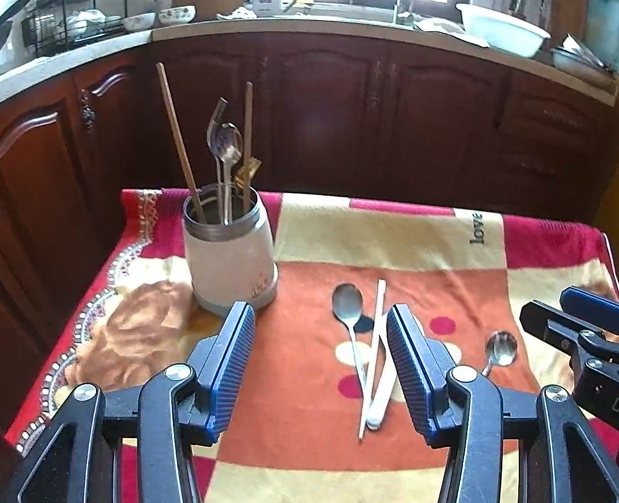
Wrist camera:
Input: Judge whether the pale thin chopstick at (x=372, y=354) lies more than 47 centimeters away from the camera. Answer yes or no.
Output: no
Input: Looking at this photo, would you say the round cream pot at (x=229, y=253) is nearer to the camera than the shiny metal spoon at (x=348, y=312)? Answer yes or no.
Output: yes
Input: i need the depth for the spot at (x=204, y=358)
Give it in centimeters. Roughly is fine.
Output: 9 centimeters
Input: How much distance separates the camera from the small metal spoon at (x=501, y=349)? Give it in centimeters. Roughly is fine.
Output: 33 centimeters
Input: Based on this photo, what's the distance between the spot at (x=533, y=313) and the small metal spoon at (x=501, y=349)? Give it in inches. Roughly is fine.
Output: 9 inches
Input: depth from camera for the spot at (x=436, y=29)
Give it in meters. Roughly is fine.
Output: 0.77 meters
